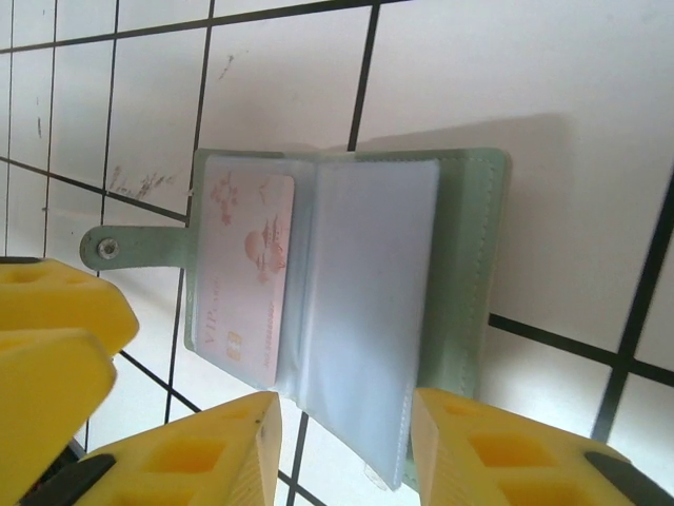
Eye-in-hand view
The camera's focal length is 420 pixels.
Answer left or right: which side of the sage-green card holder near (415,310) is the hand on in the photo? left
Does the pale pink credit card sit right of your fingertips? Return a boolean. false
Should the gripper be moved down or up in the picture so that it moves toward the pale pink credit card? up
